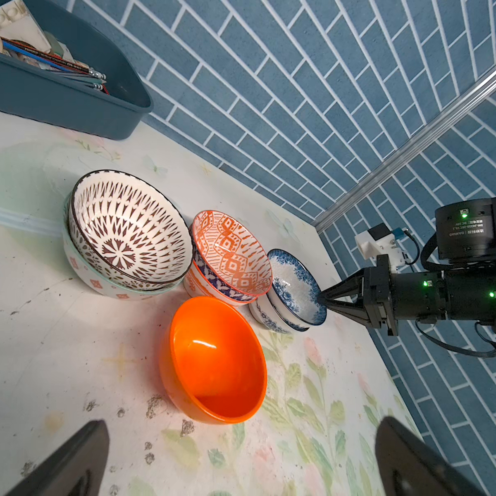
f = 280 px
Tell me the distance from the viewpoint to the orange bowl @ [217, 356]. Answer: 29.7 centimeters
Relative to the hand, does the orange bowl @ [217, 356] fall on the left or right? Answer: Left
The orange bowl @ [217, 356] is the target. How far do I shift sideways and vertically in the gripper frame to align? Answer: 2.5 centimeters to the left, 12.8 centimeters down
